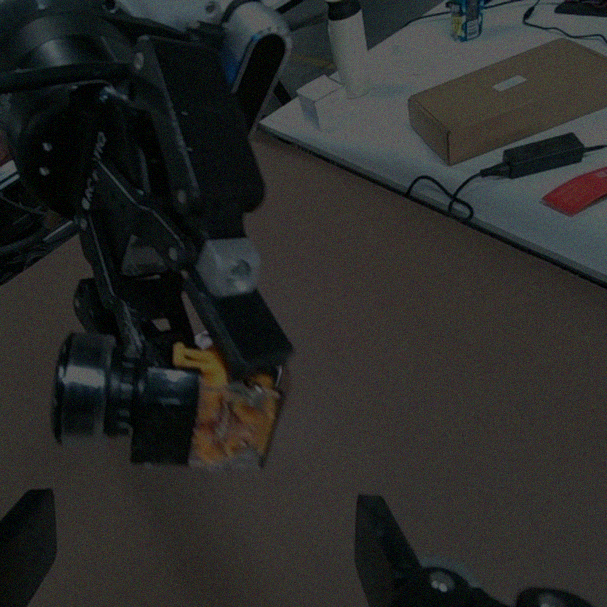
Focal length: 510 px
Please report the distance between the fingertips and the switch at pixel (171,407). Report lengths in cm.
4.0 cm

